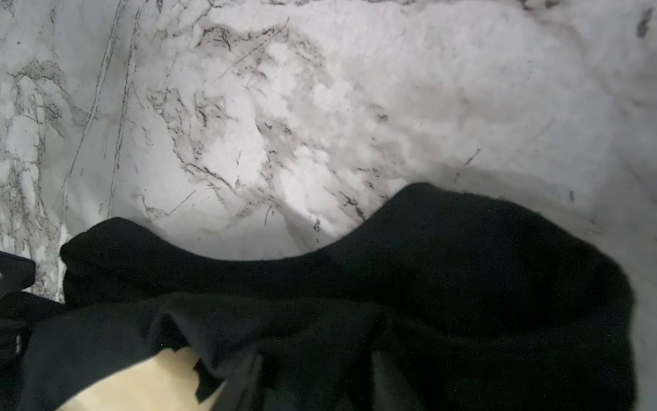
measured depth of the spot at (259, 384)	8.7 centimetres.
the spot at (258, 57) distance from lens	14.9 centimetres.
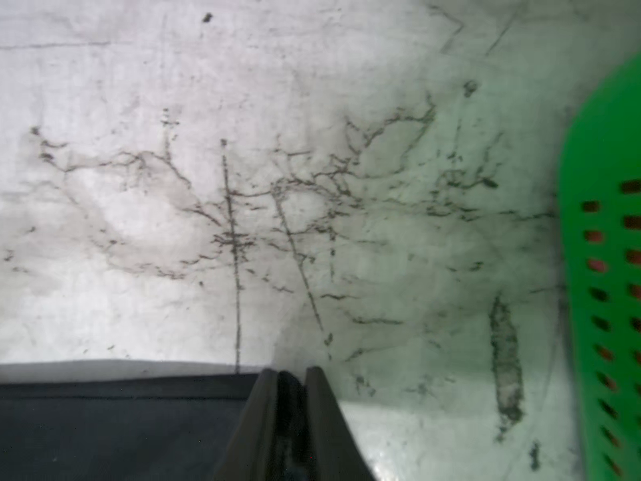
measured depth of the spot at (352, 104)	9.4 centimetres.
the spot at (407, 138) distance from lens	9.6 centimetres.
